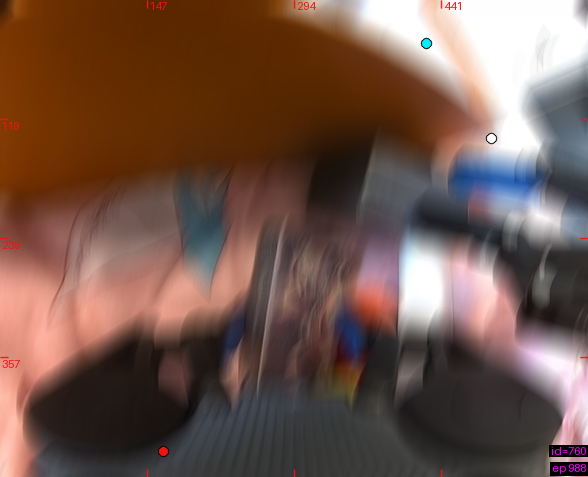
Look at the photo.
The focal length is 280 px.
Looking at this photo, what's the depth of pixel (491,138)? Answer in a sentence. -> Pixel (491,138) lies at roughly 0.212 metres from the camera.
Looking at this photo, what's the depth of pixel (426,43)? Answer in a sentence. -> From where the picture was taken, pixel (426,43) is about 0.178 metres away.
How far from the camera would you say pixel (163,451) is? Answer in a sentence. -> The z-distance from the camera to pixel (163,451) is 0.038 metres.
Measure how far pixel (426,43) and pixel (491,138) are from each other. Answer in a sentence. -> The estimated distance from pixel (491,138) to pixel (426,43) is 0.116 metres.
